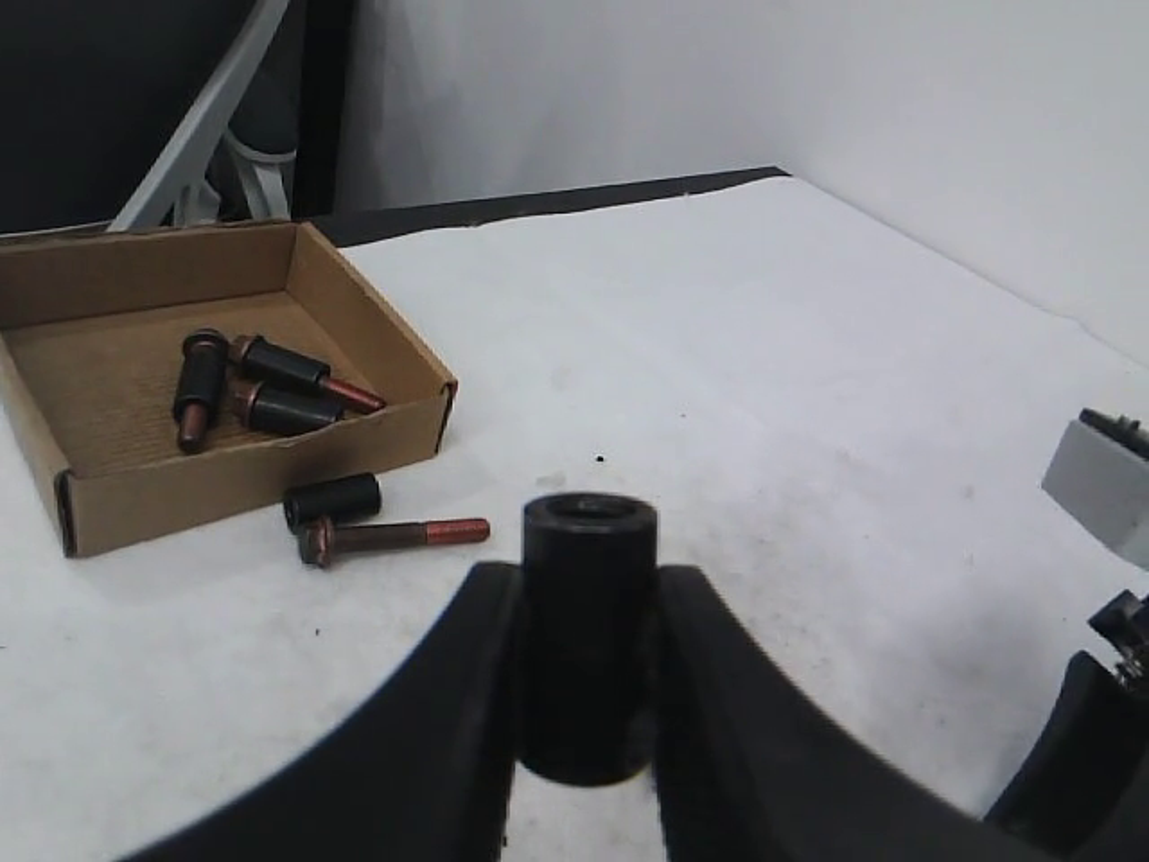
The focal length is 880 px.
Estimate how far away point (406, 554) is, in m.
0.351
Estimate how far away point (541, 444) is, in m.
0.427
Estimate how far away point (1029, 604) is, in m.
0.409
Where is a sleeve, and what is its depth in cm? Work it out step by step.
Location: (333, 501)
Edge pixels: (284, 513), (379, 493)
Span in pixels = √((379 - 284)² + (513 - 493)²) = 97 px
Real span ≈ 3.6 cm
Distance from the camera = focal length × real span / span in pixels = 880 × 3.6 / 97 = 32.7 cm
